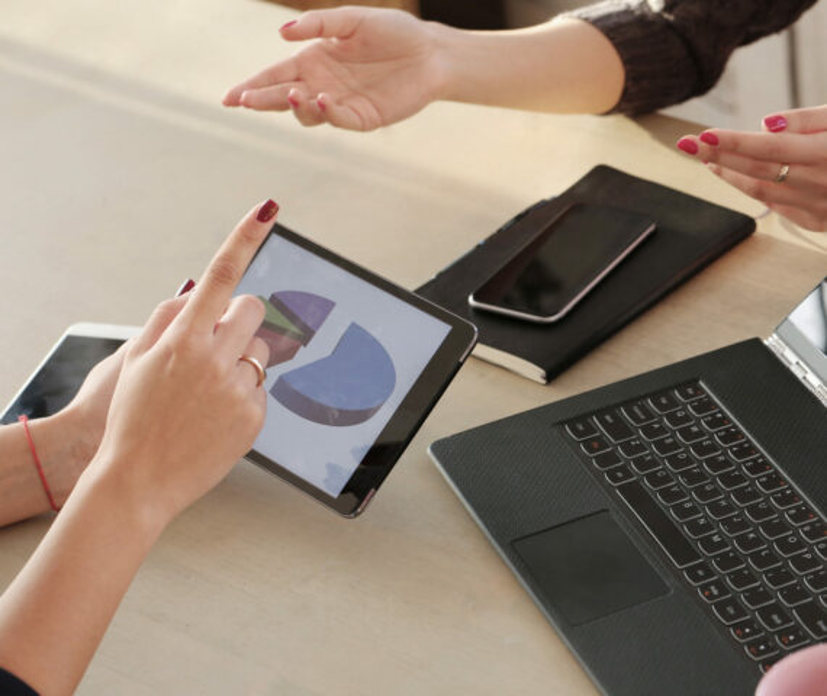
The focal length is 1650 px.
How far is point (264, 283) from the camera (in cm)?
100.1
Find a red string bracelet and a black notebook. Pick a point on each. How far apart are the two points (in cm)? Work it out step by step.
Red string bracelet: at (38, 463), depth ≈ 99.0 cm
Black notebook: at (614, 293), depth ≈ 107.3 cm
Offset in the image plane ≈ 37.2 cm
Depth offset = 107.3 - 99.0 = 8.3 cm
Total distance = √(offset in the image plane² + depth offset²) = √(37.2² + 8.3²) = 38.1 cm
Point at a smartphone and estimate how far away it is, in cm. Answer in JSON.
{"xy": [563, 263], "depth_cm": 108.2}
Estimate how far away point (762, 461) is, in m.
0.959
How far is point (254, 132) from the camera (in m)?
1.279
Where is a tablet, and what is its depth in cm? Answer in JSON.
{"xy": [344, 370], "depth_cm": 98.3}
